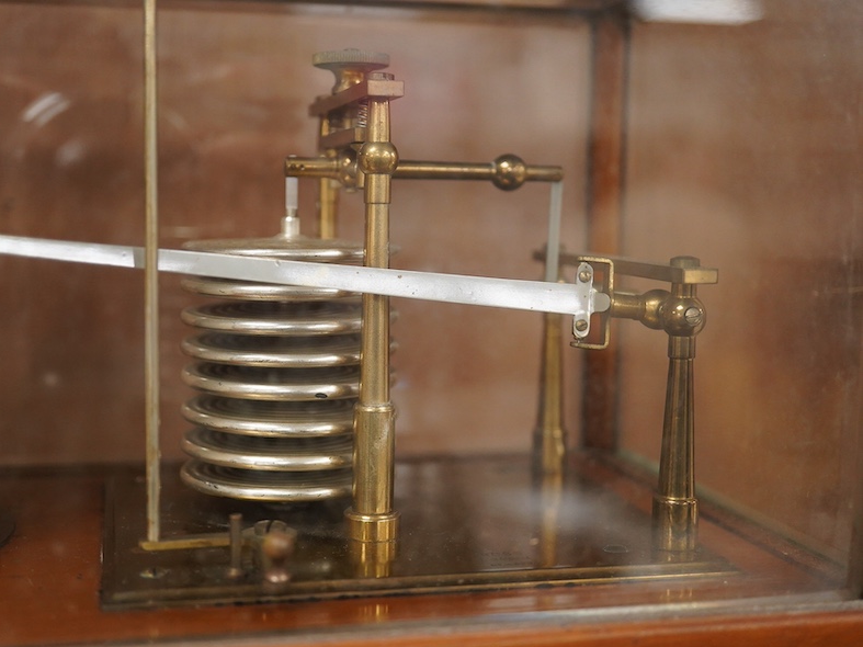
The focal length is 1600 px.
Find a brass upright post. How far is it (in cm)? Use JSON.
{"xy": [376, 350], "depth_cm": 31.4}
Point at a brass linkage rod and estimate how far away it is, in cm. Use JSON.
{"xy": [429, 170], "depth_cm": 34.3}
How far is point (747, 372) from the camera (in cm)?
35.0
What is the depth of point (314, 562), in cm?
31.0
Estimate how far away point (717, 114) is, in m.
0.36
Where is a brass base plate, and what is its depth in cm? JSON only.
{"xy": [427, 553], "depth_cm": 31.7}
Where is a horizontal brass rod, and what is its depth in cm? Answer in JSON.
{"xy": [468, 171], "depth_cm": 35.0}
